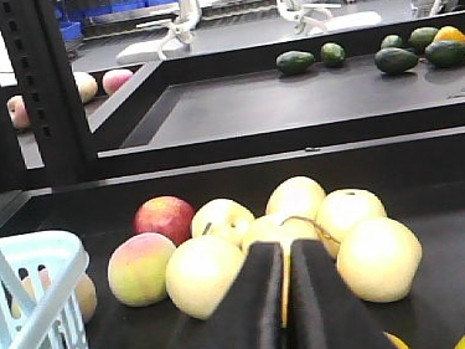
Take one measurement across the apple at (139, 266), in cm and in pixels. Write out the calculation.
Physical size ≈ 8.1 cm
Endpoints: (132, 306), (146, 232)
Size in the image = √((146 − 132)² + (306 − 232)²) = 75 px
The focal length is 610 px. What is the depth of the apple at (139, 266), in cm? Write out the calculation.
Distance from the camera = focal length × physical size ÷ size in the image = 610 × 8.1 ÷ 75 = 65.9 cm
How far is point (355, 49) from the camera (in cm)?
160.7
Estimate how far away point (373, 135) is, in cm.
92.4
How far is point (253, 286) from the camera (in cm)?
9.6
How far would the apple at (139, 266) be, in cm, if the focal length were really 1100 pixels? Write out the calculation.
Distance from the camera = focal length × physical size ÷ size in the image = 1100 × 8.1 ÷ 75 = 118.8 cm
